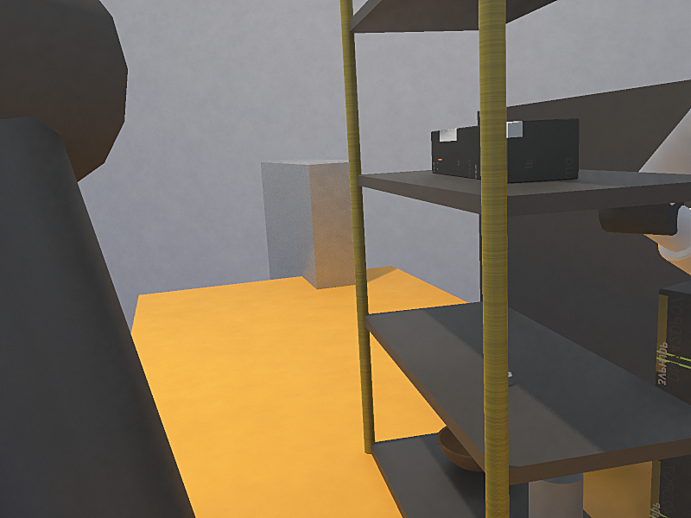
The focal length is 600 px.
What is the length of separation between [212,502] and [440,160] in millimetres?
392

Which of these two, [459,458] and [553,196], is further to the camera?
[459,458]

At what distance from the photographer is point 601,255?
1247mm

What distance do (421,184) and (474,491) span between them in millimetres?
311

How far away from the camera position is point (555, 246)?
4.573ft

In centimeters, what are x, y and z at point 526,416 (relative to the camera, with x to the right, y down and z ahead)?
(11.5, 10.0, 38.1)

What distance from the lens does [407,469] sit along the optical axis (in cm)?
60.1

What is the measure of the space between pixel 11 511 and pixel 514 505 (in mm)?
442

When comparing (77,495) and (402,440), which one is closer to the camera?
(77,495)

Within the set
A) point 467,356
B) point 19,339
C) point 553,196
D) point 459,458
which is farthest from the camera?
point 459,458

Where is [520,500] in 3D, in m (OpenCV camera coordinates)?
(0.158, 0.218, 0.539)

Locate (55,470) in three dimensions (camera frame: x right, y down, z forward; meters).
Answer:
(-0.100, 0.073, 0.206)

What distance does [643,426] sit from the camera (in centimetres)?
36.0

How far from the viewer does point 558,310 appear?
55.53 inches

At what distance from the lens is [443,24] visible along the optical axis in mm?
564

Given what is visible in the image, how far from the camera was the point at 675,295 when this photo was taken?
18.04 inches

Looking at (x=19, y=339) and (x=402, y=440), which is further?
(x=402, y=440)

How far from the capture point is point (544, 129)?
1.214 ft

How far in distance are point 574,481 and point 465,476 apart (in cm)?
15.5

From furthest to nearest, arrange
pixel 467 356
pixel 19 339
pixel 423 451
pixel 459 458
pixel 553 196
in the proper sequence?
1. pixel 423 451
2. pixel 459 458
3. pixel 467 356
4. pixel 553 196
5. pixel 19 339

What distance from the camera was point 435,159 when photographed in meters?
0.534

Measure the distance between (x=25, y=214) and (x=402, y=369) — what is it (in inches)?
13.45

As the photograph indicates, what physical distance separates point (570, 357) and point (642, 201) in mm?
200
